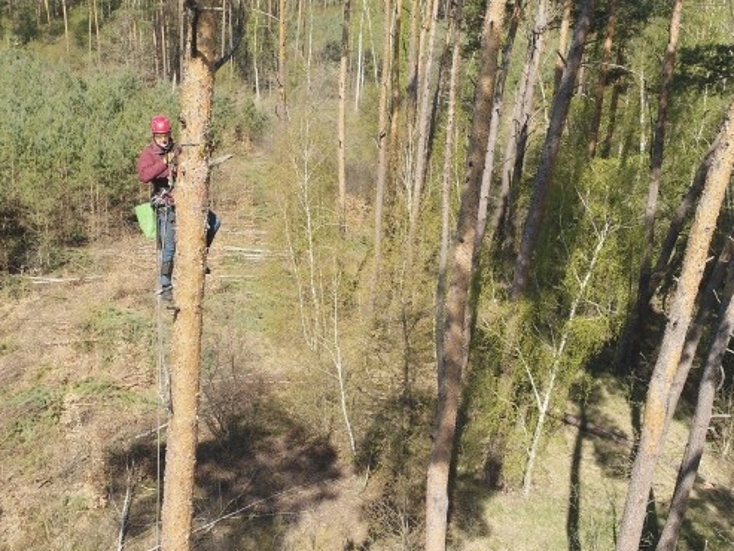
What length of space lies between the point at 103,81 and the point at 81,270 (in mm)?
16087

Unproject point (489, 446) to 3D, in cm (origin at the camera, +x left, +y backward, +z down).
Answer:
(-214, -1369, 304)

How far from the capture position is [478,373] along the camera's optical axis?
43.3 feet

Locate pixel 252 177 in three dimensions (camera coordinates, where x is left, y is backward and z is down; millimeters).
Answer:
(4940, -30213, -4195)

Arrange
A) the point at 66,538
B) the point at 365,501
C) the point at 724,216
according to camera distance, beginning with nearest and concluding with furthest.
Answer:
1. the point at 66,538
2. the point at 365,501
3. the point at 724,216

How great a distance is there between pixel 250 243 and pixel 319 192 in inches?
175

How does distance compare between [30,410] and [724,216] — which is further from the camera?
[724,216]

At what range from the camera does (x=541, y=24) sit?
43.2ft

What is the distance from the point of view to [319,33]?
150ft

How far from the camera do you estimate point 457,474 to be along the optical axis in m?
14.0

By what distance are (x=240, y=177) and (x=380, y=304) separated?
17402 mm

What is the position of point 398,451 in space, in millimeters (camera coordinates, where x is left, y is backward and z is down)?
(-491, -12955, 3023)

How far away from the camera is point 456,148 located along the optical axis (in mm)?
22567

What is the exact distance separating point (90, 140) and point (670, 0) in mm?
16831

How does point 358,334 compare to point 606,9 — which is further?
point 358,334

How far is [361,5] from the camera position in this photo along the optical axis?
4117cm

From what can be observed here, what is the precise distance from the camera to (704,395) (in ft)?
35.1

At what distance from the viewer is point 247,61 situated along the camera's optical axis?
49787 mm

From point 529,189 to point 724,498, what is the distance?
8656 millimetres

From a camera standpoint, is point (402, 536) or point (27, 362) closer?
point (402, 536)

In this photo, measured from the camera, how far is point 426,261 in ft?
50.6

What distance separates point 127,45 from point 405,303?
40.4 m

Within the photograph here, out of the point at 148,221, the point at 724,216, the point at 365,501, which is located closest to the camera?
the point at 148,221
